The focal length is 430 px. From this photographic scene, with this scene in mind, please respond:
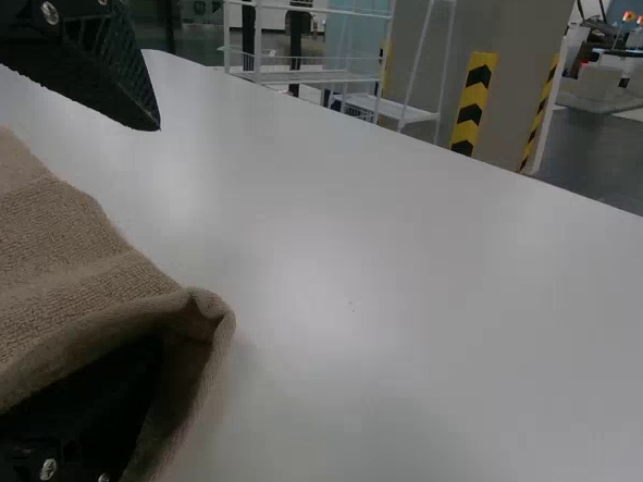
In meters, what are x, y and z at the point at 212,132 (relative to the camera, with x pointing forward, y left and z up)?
(0.490, 0.124, 0.124)

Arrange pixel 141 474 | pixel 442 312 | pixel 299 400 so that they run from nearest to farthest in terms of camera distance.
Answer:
pixel 141 474, pixel 299 400, pixel 442 312

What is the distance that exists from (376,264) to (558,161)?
3763 millimetres

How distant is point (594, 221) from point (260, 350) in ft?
0.994

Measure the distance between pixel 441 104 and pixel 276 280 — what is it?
2.239 metres

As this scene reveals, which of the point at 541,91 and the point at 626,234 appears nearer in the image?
the point at 626,234

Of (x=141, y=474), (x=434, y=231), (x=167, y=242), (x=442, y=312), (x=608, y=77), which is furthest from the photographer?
(x=608, y=77)

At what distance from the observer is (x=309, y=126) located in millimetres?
536

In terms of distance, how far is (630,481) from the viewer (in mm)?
154

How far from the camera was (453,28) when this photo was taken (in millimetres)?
2111

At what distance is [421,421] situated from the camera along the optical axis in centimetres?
17.0

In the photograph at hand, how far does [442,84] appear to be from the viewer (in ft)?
7.217

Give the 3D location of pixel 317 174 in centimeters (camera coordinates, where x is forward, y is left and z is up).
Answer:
(39.5, 0.4, 6.1)

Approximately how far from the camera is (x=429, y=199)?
364 millimetres

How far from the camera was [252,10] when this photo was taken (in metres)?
2.282

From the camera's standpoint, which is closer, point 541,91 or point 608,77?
point 541,91

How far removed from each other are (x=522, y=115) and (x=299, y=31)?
140.3 centimetres

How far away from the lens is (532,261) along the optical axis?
28.6cm

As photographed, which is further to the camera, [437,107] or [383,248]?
[437,107]

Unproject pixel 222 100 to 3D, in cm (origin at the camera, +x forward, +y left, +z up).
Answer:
(63.0, 14.5, 20.7)

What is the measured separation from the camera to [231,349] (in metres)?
0.197

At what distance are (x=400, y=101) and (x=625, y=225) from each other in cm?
229.9

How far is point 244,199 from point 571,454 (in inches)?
10.36
